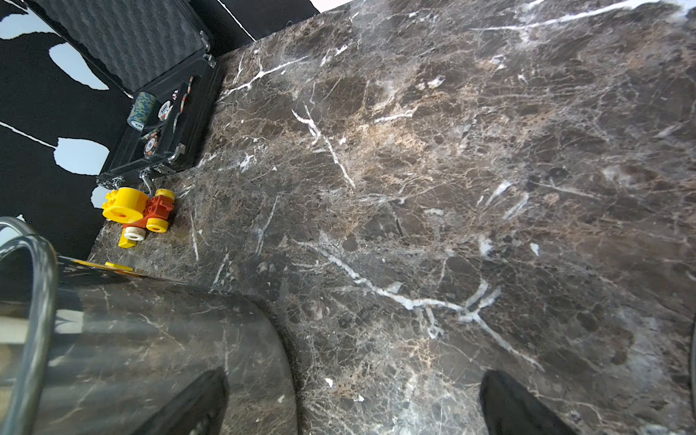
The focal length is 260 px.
the spot at pixel [266, 7] camera distance - 18.9 inches.
the spot at pixel [279, 296] distance from viewpoint - 10.5 inches.
point-to-point distance the spot at pixel [279, 296]–the spot at pixel [84, 338] - 6.0 inches.
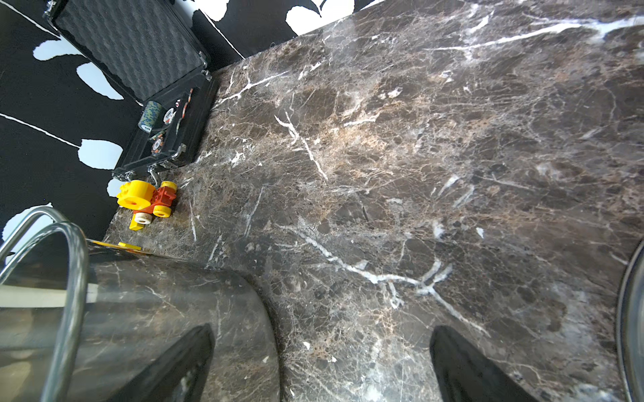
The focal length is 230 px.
the spot at pixel [485, 193] camera distance - 7.5 inches.
the spot at pixel [251, 113] distance from viewpoint - 16.2 inches.
point-to-point distance the spot at pixel [485, 193]–the spot at pixel [314, 319] - 7.4 inches.
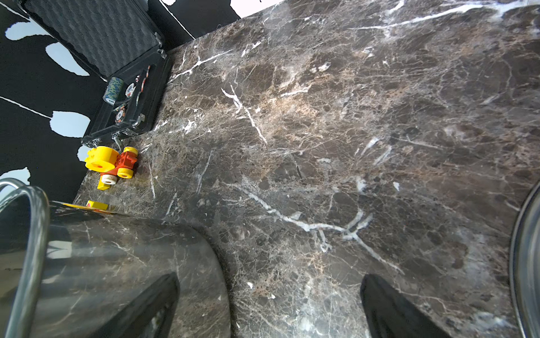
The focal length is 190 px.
the spot at pixel [223, 260] camera distance - 9.5 inches.
the spot at pixel [139, 281] distance from viewpoint - 6.1 inches.
point-to-point distance the spot at pixel [139, 281]–the spot at pixel [266, 24] - 16.2 inches.
